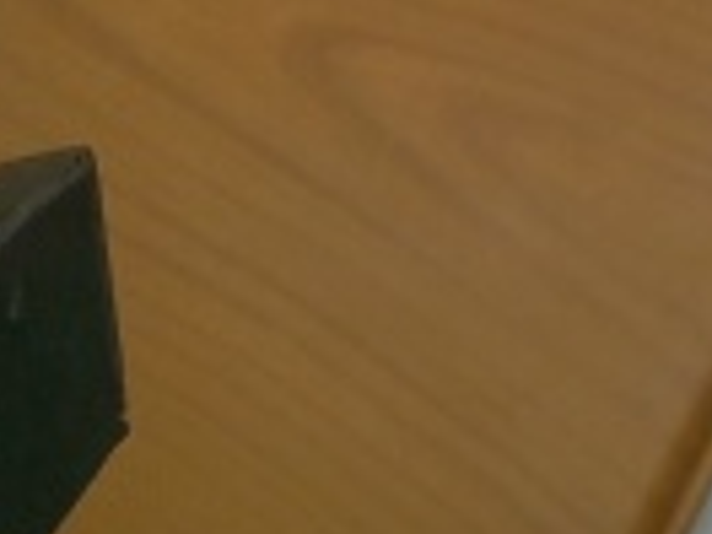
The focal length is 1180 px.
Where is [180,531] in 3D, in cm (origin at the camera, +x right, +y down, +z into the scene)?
(-2.6, 4.1, 20.2)

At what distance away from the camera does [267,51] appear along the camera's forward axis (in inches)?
9.33

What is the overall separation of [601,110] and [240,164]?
0.069m

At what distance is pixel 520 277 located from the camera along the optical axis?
0.201 meters

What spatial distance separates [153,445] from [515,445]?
0.061m

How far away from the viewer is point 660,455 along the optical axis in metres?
0.182

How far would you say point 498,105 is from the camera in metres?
0.216

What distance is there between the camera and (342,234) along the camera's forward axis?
215 mm

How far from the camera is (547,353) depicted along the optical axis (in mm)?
195

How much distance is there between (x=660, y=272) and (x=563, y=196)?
0.074ft

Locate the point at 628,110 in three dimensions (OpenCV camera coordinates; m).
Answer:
(0.049, -0.028, 0.207)

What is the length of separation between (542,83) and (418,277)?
0.143 feet

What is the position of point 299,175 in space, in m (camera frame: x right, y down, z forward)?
(-0.010, -0.017, 0.223)

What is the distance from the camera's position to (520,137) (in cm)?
21.2

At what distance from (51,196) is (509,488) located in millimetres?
118

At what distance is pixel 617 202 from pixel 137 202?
90 mm

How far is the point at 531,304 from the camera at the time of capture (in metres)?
0.199

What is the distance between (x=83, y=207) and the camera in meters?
0.090
